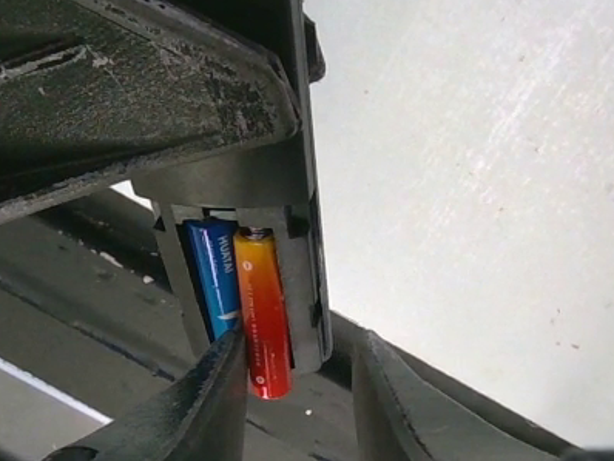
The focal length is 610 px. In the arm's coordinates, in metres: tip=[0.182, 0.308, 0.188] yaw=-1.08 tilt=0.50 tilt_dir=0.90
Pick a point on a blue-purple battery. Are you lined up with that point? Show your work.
Blue-purple battery: at (210, 236)
Where the gripper would land: (299, 338)
Error right in the image ≈ -0.015 m
Error up in the image ≈ 0.032 m
Image right, in the arm's axes = (cos(yaw), sin(yaw)) = (cos(-1.08), sin(-1.08)) = (0.471, -0.882)
Image up, in the arm's axes = (-sin(yaw), cos(yaw)) = (0.882, 0.471)
Move = error right · image right + error up · image up = -0.015 · (0.471, -0.882) + 0.032 · (0.882, 0.471) = (0.021, 0.028) m
Goal = tip + move = (0.182, 0.308) + (0.021, 0.028) = (0.203, 0.336) m
Length of the move = √(0.021² + 0.028²) = 0.035 m
Lined up (within 0.02 m)? 0.035 ≥ 0.02, so no
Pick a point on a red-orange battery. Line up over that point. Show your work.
Red-orange battery: at (261, 293)
Where the gripper would land: (299, 338)
Error right in the image ≈ -0.005 m
Error up in the image ≈ 0.018 m
Image right, in the arm's axes = (cos(yaw), sin(yaw)) = (cos(-1.08), sin(-1.08)) = (0.471, -0.882)
Image up, in the arm's axes = (-sin(yaw), cos(yaw)) = (0.882, 0.471)
Move = error right · image right + error up · image up = -0.005 · (0.471, -0.882) + 0.018 · (0.882, 0.471) = (0.014, 0.013) m
Goal = tip + move = (0.182, 0.308) + (0.014, 0.013) = (0.196, 0.321) m
Length of the move = √(0.014² + 0.013²) = 0.019 m
Lined up already (within 0.02 m)? 0.019 < 0.02, so yes
